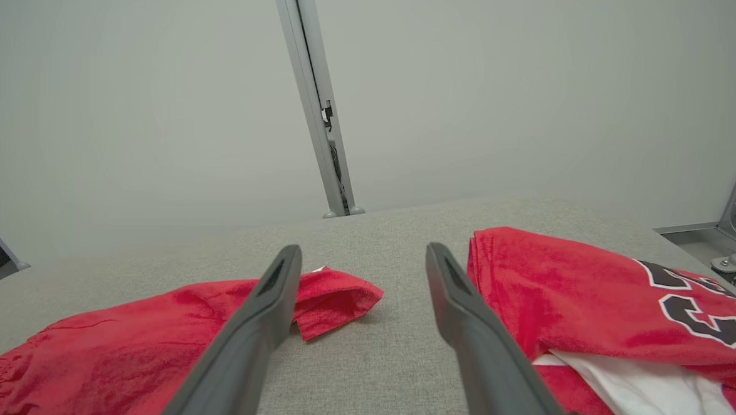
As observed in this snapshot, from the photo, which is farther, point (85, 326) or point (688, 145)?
point (688, 145)

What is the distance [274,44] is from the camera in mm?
622

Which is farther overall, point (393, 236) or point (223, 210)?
point (223, 210)

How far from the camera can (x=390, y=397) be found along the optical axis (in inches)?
8.09

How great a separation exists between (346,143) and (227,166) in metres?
0.286

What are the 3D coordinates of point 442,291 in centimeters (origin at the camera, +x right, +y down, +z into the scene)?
(2.1, 2.4, 8.6)

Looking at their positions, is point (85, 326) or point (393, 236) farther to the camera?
point (393, 236)

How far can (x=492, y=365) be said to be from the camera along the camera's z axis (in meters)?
0.064

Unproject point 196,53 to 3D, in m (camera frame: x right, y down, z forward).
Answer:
(-0.345, -0.310, 0.626)

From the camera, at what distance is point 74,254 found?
840 mm

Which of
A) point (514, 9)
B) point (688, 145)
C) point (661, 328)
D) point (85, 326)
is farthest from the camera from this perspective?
point (688, 145)

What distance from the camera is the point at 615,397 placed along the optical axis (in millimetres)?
169

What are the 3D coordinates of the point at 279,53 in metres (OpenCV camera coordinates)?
(-0.177, -0.306, 0.629)

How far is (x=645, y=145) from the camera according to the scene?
69.7 centimetres

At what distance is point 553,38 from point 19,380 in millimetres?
858

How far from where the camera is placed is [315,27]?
2.024 ft

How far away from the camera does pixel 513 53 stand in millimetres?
629

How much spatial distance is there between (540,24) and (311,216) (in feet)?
2.060

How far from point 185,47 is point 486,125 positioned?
0.644 metres

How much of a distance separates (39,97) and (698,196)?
1.561 m

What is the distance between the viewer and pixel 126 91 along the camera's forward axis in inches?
25.78

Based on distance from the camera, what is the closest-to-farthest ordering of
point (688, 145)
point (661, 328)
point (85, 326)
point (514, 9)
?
point (661, 328)
point (85, 326)
point (514, 9)
point (688, 145)

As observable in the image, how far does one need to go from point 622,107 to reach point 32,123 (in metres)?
1.316
